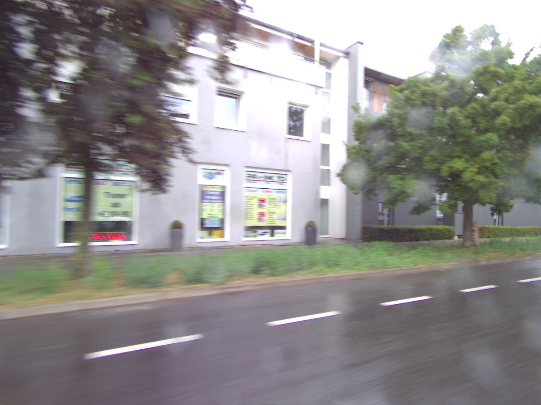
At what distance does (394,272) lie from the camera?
756cm

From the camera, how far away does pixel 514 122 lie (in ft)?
27.9

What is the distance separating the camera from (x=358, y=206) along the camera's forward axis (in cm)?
1685

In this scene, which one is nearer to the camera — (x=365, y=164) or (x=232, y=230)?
(x=365, y=164)

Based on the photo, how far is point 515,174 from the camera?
10.7m

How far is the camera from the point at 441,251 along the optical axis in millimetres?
9488

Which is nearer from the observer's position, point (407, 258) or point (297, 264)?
point (297, 264)

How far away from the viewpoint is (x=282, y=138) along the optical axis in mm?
14291

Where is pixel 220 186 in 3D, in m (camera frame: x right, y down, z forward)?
(-1.96, -0.61, 13.07)

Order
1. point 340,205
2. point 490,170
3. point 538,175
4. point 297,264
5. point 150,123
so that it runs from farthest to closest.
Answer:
point 340,205, point 538,175, point 490,170, point 297,264, point 150,123

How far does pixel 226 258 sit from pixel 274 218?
25.8 feet

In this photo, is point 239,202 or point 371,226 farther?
point 371,226

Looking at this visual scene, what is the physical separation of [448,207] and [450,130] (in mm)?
2145

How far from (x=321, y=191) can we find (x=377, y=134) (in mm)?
6170

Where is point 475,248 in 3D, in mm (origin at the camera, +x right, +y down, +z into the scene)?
(6535, 1421, 10564)

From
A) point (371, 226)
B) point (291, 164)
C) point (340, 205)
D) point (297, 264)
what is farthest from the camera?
point (340, 205)

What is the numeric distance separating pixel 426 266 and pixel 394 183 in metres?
2.93

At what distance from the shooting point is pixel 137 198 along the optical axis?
11348 millimetres

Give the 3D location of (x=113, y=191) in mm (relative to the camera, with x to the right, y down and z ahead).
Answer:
(-5259, -347, 11162)

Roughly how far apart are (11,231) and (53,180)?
179 cm

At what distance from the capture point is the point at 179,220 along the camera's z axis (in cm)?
1118

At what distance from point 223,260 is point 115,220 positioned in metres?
6.85

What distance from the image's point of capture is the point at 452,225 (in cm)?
1883
